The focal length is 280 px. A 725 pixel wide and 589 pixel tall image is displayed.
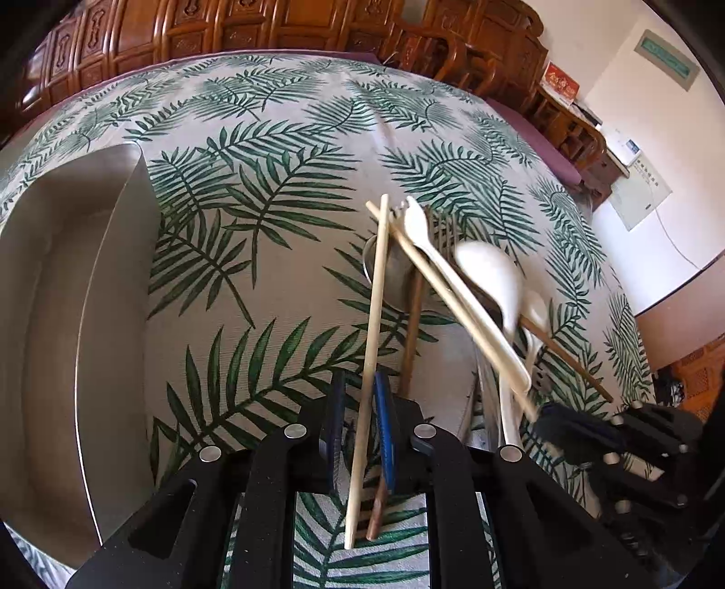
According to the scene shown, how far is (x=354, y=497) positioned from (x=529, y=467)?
80 mm

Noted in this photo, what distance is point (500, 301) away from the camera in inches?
5.78

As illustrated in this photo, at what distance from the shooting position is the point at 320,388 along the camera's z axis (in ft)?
0.42

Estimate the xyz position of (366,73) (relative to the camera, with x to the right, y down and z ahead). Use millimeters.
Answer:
(7, -396, 346)

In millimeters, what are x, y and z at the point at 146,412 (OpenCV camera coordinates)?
(-102, 49, 95)

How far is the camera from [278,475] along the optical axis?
59 mm

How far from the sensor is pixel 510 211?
246mm

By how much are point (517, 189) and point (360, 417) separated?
1.019 ft

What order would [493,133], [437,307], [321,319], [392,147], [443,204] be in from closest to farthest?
[321,319] → [437,307] → [443,204] → [392,147] → [493,133]

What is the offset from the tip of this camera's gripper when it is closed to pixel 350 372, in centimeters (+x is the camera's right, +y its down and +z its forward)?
(-0.5, -0.4, 0.4)

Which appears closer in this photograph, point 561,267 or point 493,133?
point 561,267

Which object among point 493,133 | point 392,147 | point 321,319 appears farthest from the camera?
point 493,133

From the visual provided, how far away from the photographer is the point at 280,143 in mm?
199

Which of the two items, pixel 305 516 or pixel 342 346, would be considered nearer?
pixel 305 516

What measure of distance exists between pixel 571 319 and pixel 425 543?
220mm

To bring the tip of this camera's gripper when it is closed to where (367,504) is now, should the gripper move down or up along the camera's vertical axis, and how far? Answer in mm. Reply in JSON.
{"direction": "down", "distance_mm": 57}

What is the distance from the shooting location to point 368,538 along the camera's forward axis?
97 mm

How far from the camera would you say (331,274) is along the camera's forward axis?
0.15 m

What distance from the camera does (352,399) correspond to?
12.9cm

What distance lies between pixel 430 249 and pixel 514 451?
0.12m

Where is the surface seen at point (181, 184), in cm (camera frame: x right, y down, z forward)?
(-13.0, -9.0, 15.6)

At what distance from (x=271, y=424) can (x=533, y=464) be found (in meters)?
0.10

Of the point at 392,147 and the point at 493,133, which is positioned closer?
the point at 392,147

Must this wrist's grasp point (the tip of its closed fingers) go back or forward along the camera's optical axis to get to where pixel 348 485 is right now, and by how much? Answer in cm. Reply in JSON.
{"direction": "back", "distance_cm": 2.1}

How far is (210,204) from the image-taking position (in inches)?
6.11

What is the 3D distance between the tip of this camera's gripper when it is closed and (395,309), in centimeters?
4.7

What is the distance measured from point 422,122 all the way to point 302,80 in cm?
17.4
